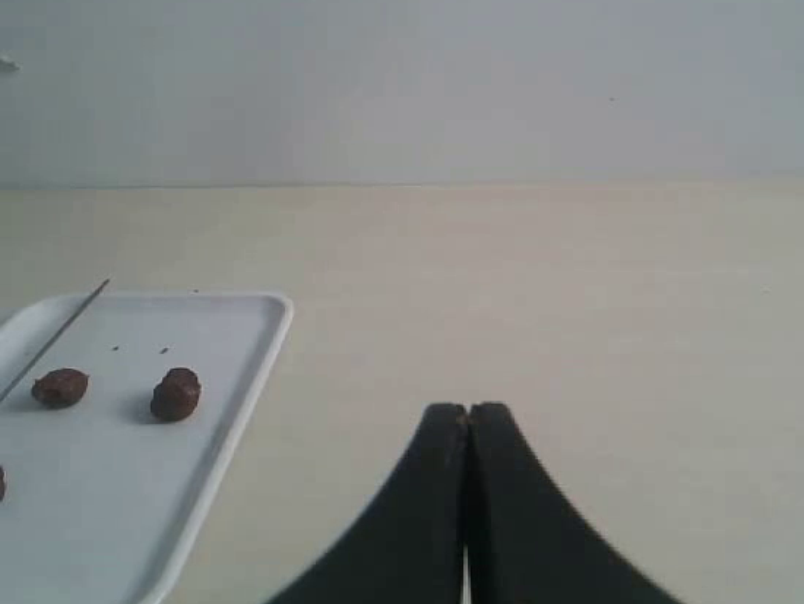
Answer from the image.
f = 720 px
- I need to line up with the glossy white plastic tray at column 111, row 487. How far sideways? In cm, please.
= 17.8 to the left
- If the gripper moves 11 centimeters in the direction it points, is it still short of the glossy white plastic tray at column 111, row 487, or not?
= Yes.
